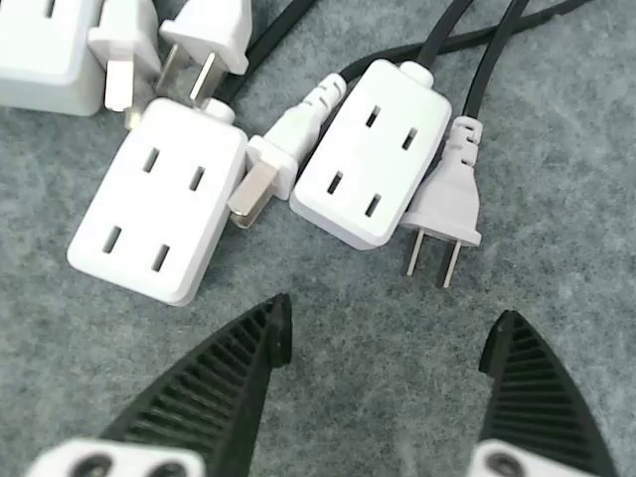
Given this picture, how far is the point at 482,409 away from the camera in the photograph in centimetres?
13.9

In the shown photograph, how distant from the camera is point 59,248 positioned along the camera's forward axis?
0.12 m

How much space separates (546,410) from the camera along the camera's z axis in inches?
3.72

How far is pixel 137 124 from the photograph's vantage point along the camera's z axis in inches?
4.41

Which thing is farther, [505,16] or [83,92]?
[505,16]

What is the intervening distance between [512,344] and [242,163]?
0.08m

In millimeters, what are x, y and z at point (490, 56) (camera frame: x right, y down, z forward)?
(51, -58, 143)

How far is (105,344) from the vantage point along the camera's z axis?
0.402 feet

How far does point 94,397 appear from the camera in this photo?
0.397ft

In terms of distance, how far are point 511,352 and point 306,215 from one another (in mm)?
64

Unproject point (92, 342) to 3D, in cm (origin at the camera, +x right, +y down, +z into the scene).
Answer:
(-6.4, 2.8, 12.2)

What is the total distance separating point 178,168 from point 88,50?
3.7 cm

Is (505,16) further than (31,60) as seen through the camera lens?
Yes

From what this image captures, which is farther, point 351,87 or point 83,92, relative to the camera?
point 351,87

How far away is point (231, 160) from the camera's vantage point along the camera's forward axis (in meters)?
0.11

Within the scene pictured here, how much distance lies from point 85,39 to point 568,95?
0.15 m

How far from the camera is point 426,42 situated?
5.58 inches

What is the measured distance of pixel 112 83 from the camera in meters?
0.11

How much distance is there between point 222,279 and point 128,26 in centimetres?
7.0

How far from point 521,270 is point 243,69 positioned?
4.20 inches

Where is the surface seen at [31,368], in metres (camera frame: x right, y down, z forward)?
(-0.079, 0.034, 0.119)
